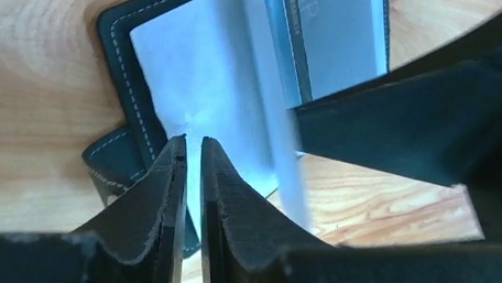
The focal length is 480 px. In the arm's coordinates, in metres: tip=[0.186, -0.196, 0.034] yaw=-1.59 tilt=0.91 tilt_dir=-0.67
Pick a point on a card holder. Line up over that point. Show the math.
Card holder: at (118, 158)
Spot straight below the gripper: (153, 129)
Error right in the image ≈ -0.012 m
Error up in the image ≈ -0.009 m
Image right, in the arm's axes = (cos(yaw), sin(yaw)) = (cos(-1.59), sin(-1.59)) = (-0.019, -1.000)
Image up, in the arm's axes = (-sin(yaw), cos(yaw)) = (1.000, -0.019)
Move = error right × image right + error up × image up = -0.012 × (-0.019, -1.000) + (-0.009) × (1.000, -0.019) = (-0.009, 0.012) m
Target = tip + move = (0.186, -0.196) + (-0.009, 0.012) = (0.177, -0.184) m
Length of the move = √((-0.009)² + 0.012²) = 0.015 m
Already lined up (within 0.02 m)? 0.015 < 0.02, so yes
